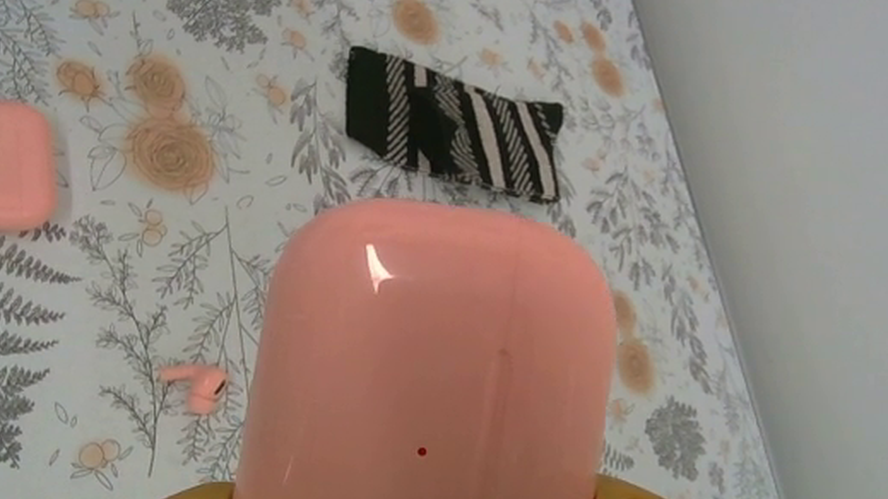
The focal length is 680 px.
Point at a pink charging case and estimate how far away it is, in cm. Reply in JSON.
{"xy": [421, 455], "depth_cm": 7.5}
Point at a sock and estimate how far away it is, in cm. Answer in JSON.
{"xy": [432, 123], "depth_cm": 44.2}
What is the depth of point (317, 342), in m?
0.08
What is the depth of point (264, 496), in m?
0.08
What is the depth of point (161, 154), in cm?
34.6
